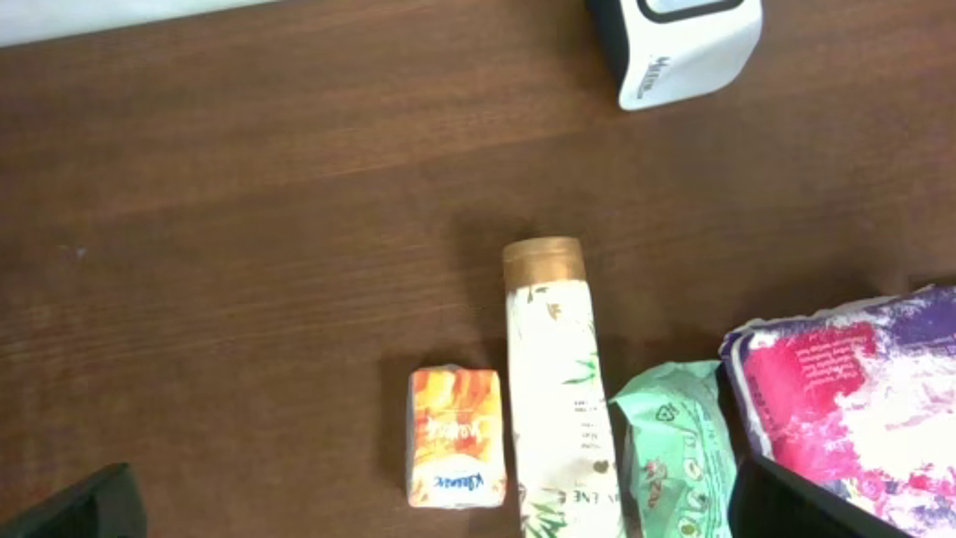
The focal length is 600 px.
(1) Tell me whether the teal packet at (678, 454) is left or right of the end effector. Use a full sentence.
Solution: To line up with the teal packet at (678, 454), the gripper must shift right.
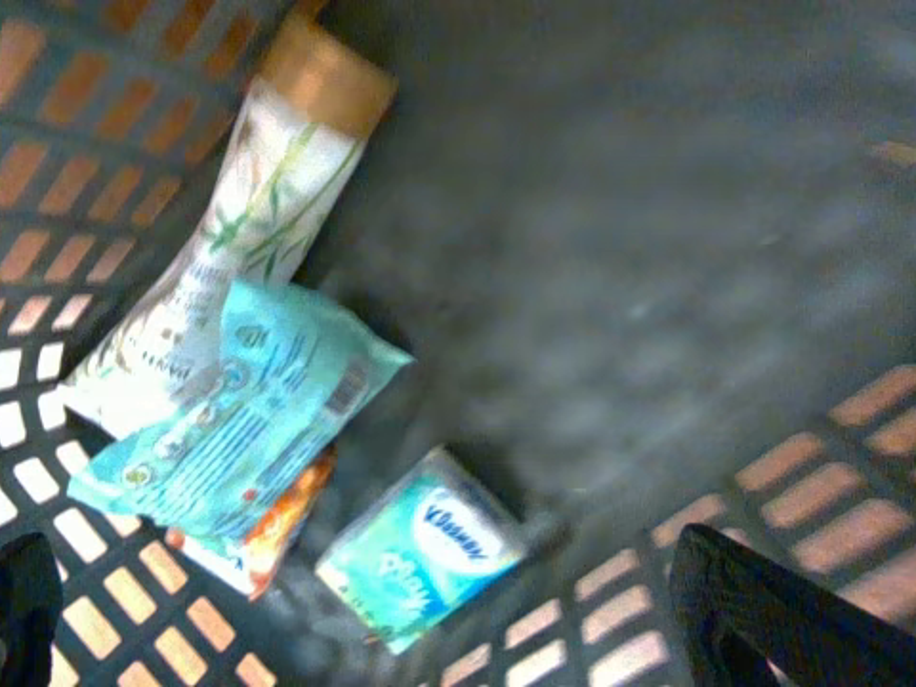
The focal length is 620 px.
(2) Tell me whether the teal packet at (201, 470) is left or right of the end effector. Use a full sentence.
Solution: To line up with the teal packet at (201, 470), the gripper must shift left.
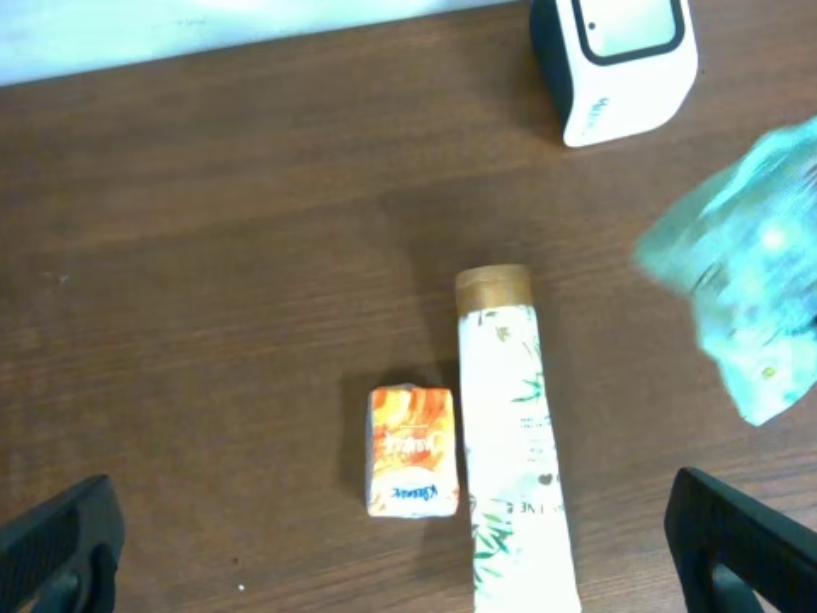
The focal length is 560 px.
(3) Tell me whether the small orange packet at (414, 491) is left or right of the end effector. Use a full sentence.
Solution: To line up with the small orange packet at (414, 491), the gripper must shift right.
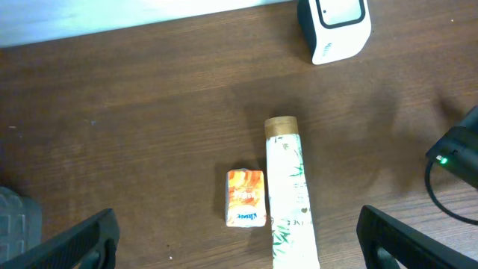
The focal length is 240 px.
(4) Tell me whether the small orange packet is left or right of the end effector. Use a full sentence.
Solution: To line up with the small orange packet, the gripper must shift right.
